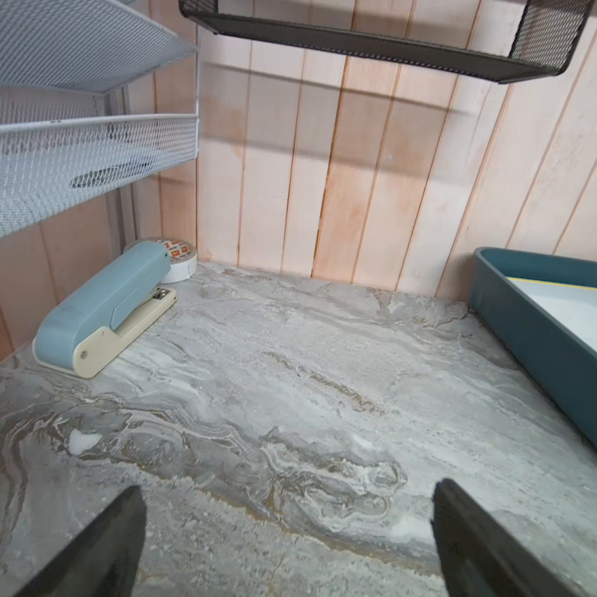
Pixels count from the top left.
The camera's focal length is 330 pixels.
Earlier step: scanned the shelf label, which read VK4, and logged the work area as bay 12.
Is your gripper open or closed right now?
My gripper is open.

distance camera the tape roll at (x=181, y=259)
I'd say 43.8 cm.

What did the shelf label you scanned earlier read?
The shelf label read VK4.

Between the tape roll at (x=181, y=259) and the blue stapler at (x=105, y=310), how far is it?
It's about 16.5 cm.

Actual length of the blue stapler at (x=105, y=310), please.
Looks like 14.9 cm.

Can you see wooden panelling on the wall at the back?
Yes, there is pale wooden panelling on the wall.

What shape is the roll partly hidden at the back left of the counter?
It is round, like a short cylinder.

